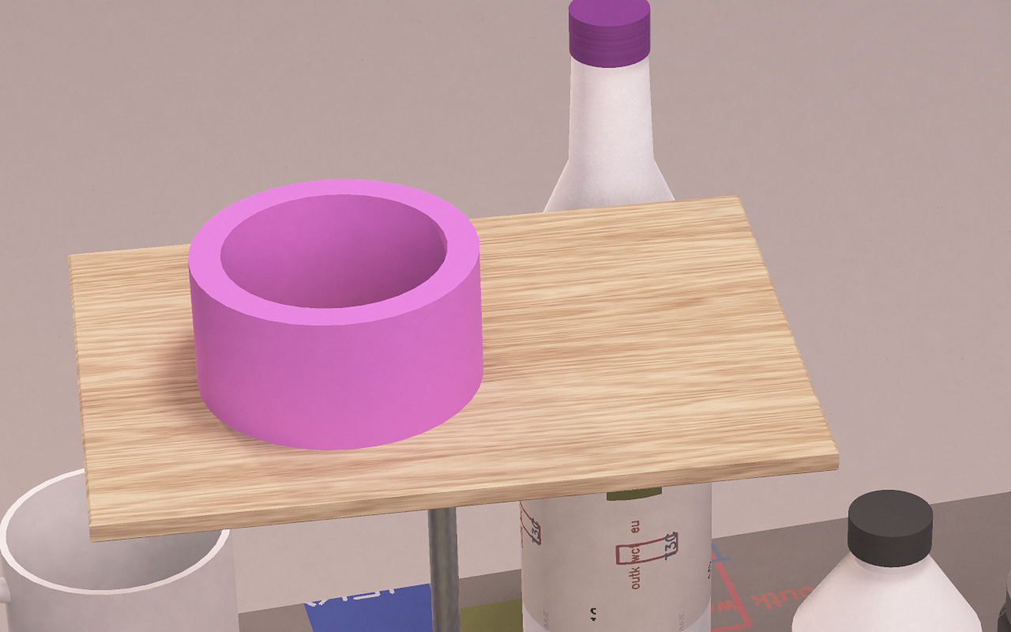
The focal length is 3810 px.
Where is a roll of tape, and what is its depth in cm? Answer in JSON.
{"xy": [336, 352], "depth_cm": 123.5}
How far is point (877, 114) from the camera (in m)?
3.950
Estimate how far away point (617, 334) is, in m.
1.312
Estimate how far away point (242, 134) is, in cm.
394.7
